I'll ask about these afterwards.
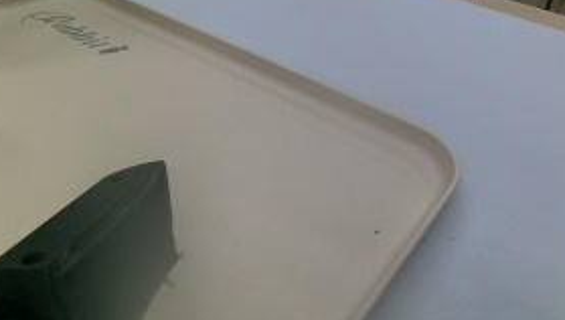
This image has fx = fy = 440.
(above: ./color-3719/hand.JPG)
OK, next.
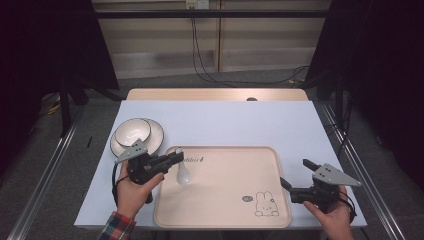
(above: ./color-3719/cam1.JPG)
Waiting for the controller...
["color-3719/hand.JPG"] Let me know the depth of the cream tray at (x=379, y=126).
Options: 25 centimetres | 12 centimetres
25 centimetres

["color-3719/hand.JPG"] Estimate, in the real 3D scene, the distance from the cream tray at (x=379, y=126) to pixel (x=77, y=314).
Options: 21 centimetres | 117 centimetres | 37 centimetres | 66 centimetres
21 centimetres

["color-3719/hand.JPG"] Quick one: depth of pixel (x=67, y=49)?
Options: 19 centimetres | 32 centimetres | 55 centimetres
32 centimetres

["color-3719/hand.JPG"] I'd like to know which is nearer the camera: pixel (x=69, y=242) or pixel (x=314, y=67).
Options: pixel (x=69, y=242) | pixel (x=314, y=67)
pixel (x=69, y=242)

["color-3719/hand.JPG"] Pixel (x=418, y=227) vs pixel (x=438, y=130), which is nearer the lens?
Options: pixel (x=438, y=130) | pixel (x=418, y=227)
pixel (x=418, y=227)

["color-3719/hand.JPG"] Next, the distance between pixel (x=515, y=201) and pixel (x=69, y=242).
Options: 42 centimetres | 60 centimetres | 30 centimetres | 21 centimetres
21 centimetres

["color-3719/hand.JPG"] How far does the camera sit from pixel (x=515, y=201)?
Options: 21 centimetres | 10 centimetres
21 centimetres

